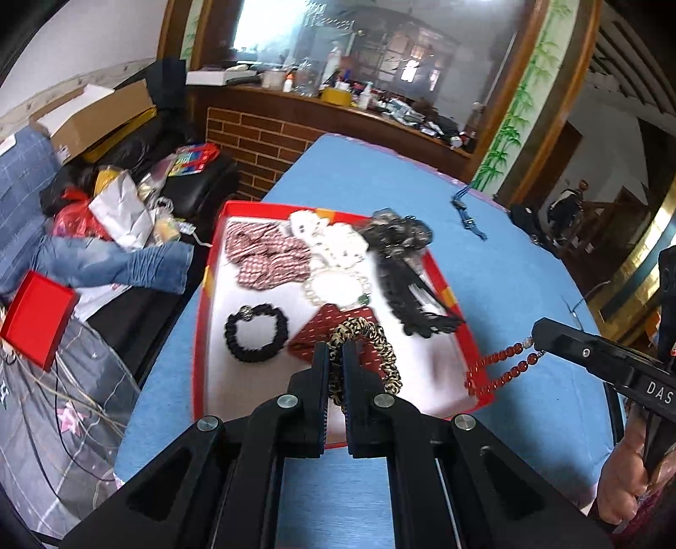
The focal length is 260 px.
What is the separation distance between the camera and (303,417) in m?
0.075

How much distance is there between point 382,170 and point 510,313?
43.4 cm

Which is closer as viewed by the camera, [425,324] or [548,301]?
[425,324]

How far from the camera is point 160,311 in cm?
66.8

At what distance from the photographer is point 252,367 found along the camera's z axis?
7.64 inches

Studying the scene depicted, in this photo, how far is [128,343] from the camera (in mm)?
518

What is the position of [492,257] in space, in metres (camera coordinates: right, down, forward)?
(0.323, -0.051, 0.464)

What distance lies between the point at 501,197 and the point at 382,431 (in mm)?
1244

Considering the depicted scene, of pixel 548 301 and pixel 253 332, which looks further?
pixel 548 301

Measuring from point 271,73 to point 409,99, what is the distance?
0.545 meters

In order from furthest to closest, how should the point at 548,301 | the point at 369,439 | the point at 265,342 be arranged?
the point at 548,301 > the point at 265,342 > the point at 369,439

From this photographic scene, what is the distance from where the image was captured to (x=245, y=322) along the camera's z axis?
0.715 feet

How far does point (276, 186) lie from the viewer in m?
0.411

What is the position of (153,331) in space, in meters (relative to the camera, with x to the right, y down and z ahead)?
(-0.561, 0.151, 0.642)

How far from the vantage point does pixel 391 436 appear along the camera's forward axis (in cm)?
6.6

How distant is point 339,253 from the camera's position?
28.4cm

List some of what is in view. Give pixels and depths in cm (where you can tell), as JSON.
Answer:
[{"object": "red tray", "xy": [202, 338], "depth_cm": 18.4}, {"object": "black hair clip", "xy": [407, 295], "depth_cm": 26.0}, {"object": "red box", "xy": [36, 319]}, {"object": "black bracelet", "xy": [255, 331]}, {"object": "leopard-print bracelet", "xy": [376, 344]}, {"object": "pearl bracelet", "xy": [333, 287]}]

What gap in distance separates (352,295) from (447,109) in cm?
99.5
